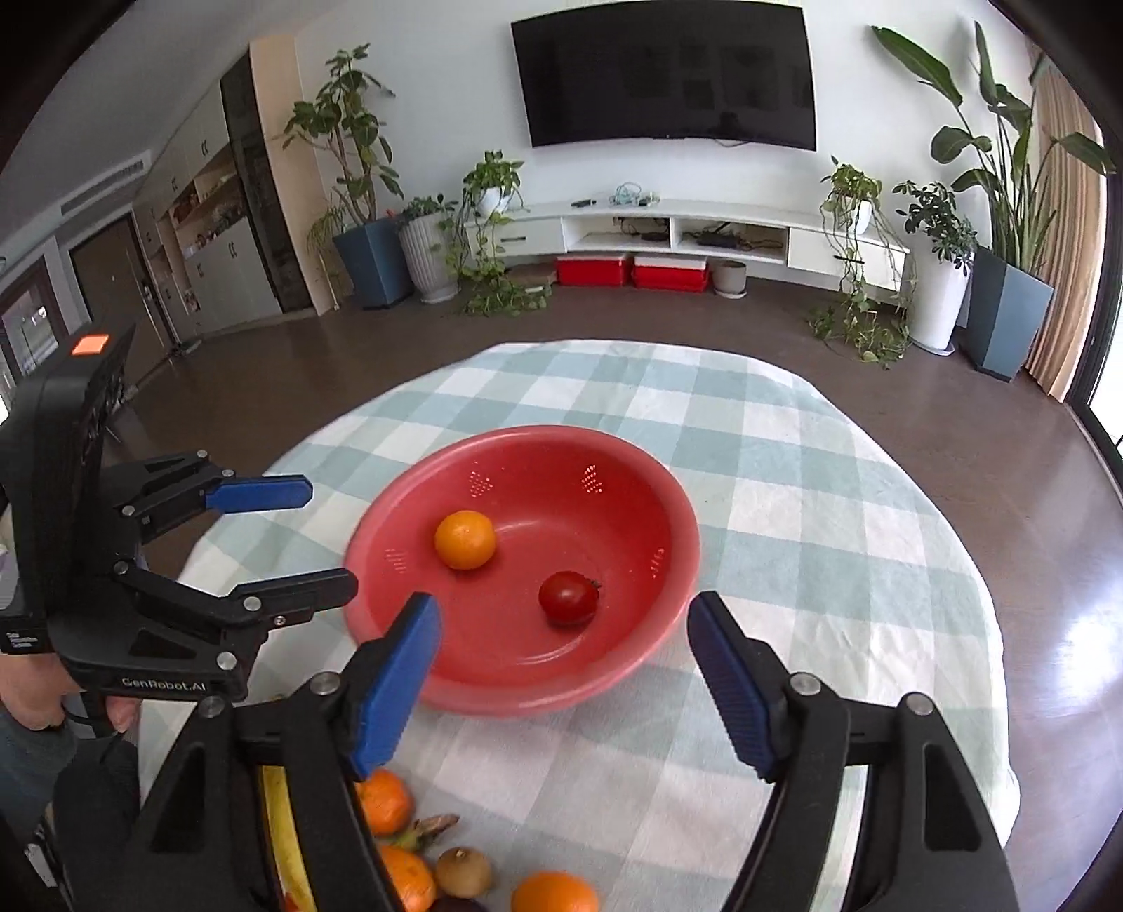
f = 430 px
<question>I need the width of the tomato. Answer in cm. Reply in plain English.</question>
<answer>A grasp on the tomato requires a jaw opening of about 3.4 centimetres.</answer>
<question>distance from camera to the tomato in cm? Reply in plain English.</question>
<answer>The depth of the tomato is 23.0 centimetres.</answer>
